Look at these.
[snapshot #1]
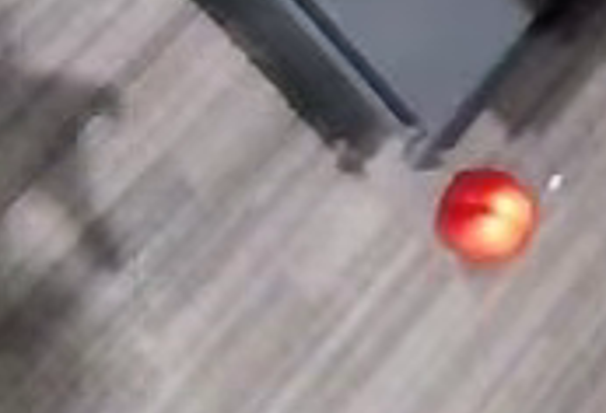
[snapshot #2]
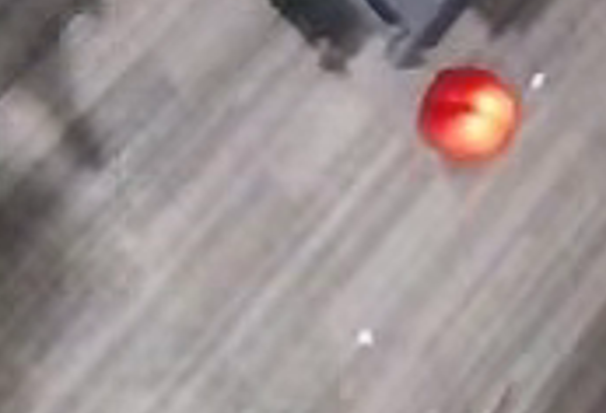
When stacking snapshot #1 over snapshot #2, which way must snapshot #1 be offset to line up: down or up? up
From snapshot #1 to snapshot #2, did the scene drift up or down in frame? up
